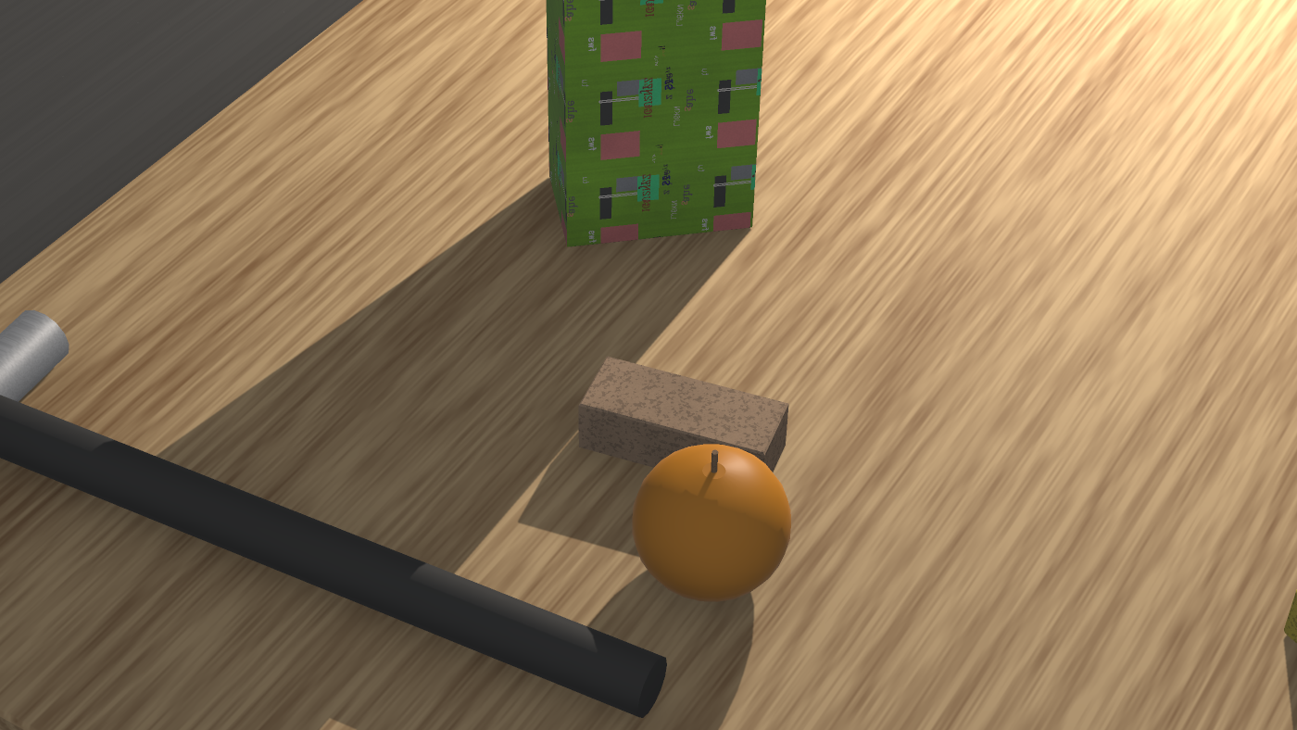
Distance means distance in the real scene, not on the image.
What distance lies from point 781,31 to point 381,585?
1.478 feet

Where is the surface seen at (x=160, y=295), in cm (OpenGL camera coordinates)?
(-22.4, 3.2, -102.5)

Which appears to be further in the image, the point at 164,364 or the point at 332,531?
the point at 164,364

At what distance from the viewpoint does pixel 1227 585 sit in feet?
2.967

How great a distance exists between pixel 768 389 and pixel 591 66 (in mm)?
163

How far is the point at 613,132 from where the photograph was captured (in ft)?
3.325

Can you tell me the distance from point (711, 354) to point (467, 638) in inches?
8.09

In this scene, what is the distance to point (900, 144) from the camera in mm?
1118

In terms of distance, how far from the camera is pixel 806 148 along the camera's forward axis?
111.5cm

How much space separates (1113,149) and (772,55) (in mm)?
185

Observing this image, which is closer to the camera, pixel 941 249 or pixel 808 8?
pixel 941 249

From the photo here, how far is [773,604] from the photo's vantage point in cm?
89.3

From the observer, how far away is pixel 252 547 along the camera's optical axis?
889 millimetres

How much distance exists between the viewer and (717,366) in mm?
996

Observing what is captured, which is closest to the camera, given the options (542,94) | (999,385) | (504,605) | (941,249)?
(504,605)

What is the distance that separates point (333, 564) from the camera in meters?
0.875

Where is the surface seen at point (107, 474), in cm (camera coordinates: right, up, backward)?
(-22.0, -4.5, -91.0)

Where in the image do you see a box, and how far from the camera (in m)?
[674, 416], 0.934 m
